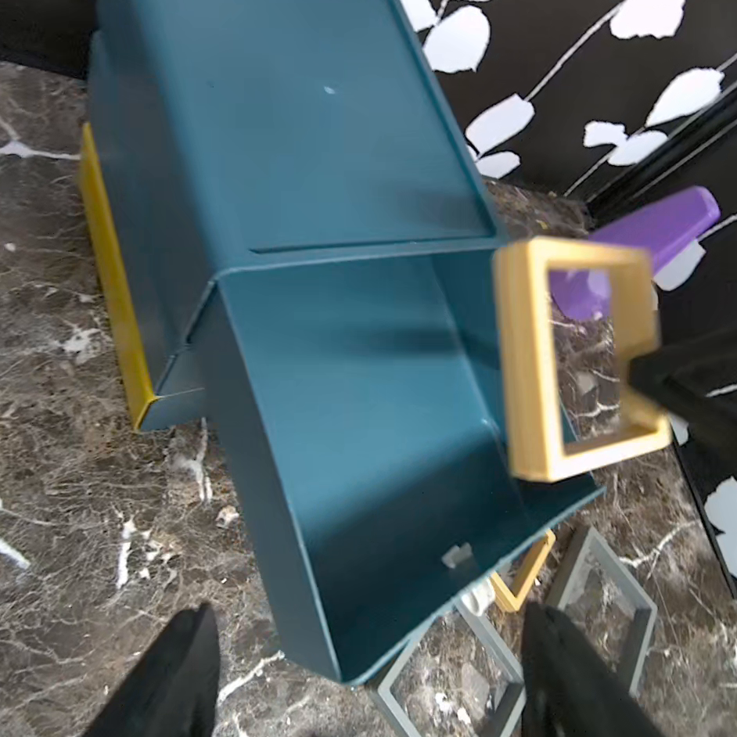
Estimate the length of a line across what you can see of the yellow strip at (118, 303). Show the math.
Physical span ≈ 19.4 cm
Opposite edges: (82, 147), (145, 413)
Apparent span = √((145 − 82)² + (413 − 147)²) = 273 px
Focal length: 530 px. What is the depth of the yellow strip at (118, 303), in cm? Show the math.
Depth = focal length × physical span / apparent span = 530 × 19.4 / 273 = 37.7 cm
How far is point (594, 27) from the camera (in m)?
0.583
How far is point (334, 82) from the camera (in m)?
0.293
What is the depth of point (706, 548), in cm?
66.1
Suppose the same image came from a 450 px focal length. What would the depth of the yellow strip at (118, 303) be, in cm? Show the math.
Depth = focal length × physical span / apparent span = 450 × 19.4 / 273 = 32.0 cm
